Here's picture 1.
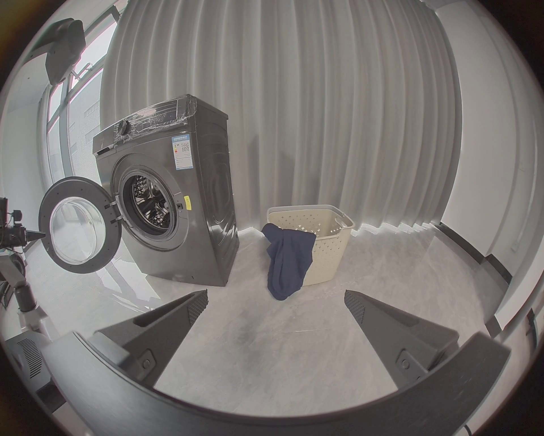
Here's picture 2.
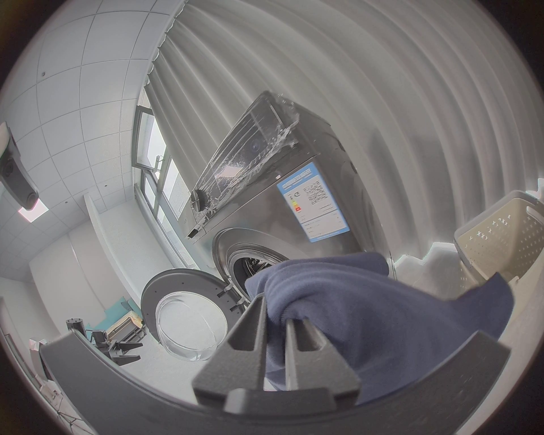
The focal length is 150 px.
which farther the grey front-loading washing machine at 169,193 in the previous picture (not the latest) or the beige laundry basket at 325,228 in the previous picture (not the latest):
the beige laundry basket
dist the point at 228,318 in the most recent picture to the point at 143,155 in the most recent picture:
330.6 centimetres
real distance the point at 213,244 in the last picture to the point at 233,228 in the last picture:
14.0 centimetres
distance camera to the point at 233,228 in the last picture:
35.0 centimetres
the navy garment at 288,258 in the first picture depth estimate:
53.4 centimetres
